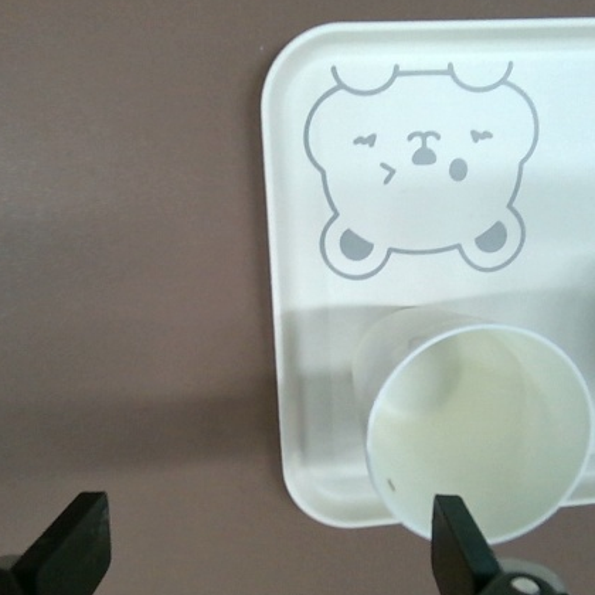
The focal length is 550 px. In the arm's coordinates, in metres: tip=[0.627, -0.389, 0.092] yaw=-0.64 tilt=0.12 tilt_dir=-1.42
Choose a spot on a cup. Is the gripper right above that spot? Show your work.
Cup: pixel (475, 405)
Where the gripper would land: (265, 414)
Gap right in the picture ~ 0.099 m
Gap up in the picture ~ 0.001 m
Picture right, in the arm's axes = (cos(yaw), sin(yaw)) = (cos(-0.64), sin(-0.64)) = (0.802, -0.597)
Picture up, in the arm's axes = (-sin(yaw), cos(yaw)) = (0.597, 0.802)
Move = gap right * picture right + gap up * picture up = 0.099 * (0.802, -0.597) + 0.001 * (0.597, 0.802) = (0.080, -0.058) m
Target = tip + move = (0.627, -0.389) + (0.080, -0.058) = (0.707, -0.447) m
Distance to move = sqrt(0.080**2 + (-0.058)**2) = 0.099 m
Lined up (within 0.02 m)? 0.099 >= 0.02, so no
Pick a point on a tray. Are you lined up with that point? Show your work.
Tray: pixel (534, 174)
Where the gripper would land: (265, 414)
Gap right in the picture ~ 0.123 m
Gap up in the picture ~ 0.108 m
Picture right, in the arm's axes = (cos(yaw), sin(yaw)) = (cos(-0.64), sin(-0.64)) = (0.802, -0.597)
Picture up, in the arm's axes = (-sin(yaw), cos(yaw)) = (0.597, 0.802)
Move = gap right * picture right + gap up * picture up = 0.123 * (0.802, -0.597) + 0.108 * (0.597, 0.802) = (0.163, 0.013) m
Target = tip + move = (0.627, -0.389) + (0.163, 0.013) = (0.790, -0.376) m
Distance to move = sqrt(0.163**2 + 0.013**2) = 0.164 m
Lined up (within 0.02 m)? 0.164 >= 0.02, so no
